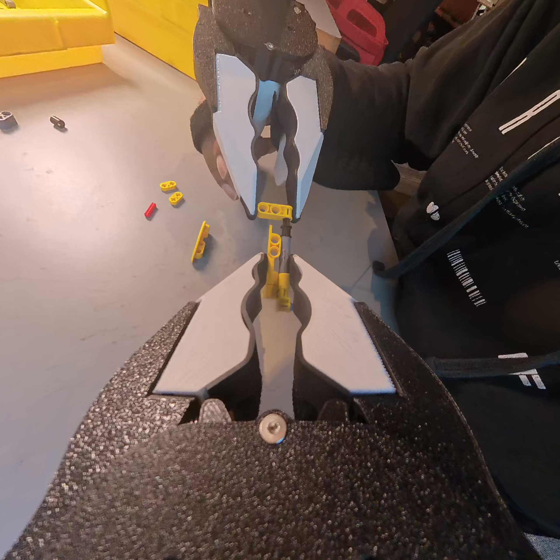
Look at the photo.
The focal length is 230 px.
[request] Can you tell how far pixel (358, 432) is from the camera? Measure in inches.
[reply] 2.0
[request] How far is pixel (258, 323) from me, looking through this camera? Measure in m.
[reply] 0.191
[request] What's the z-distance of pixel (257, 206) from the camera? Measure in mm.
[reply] 148
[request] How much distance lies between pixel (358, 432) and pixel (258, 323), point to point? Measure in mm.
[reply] 144
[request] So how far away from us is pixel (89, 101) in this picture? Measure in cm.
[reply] 25.9
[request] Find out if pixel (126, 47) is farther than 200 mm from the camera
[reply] Yes.
